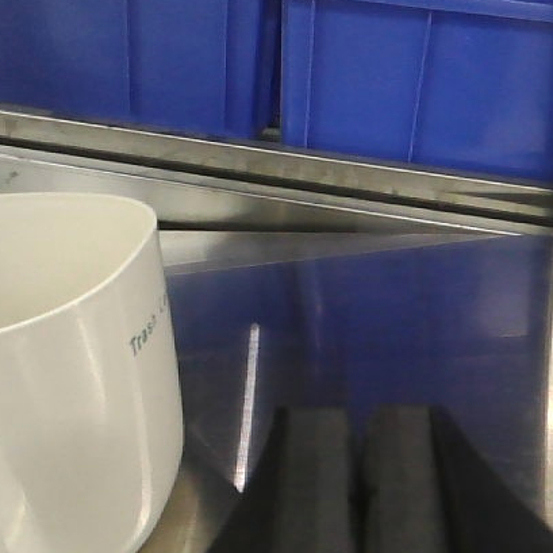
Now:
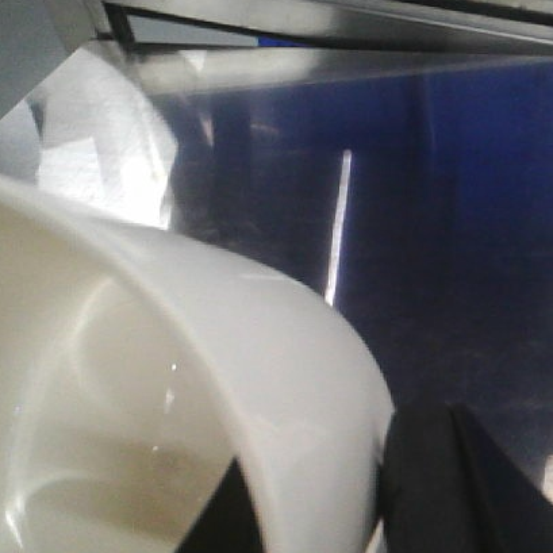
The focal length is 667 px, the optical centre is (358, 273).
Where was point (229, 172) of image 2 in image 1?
hidden
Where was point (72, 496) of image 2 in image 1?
out of view
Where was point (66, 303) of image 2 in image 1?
out of view
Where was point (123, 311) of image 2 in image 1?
out of view
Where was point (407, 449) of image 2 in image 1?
on the gripper
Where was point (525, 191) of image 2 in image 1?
[407, 357]
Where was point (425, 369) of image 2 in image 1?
out of view
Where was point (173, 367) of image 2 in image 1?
out of view
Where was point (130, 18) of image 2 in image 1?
out of view
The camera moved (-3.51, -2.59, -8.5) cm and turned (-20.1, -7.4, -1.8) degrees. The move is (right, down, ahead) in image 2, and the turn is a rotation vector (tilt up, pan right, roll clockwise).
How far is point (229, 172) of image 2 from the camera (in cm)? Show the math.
Same point in image 1: hidden, so can't triangulate
Depth by eye ≈ 48.4 cm
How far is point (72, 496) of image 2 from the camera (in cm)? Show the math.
Same point in image 1: out of view, so can't triangulate
Depth by eye ≈ 15.3 cm
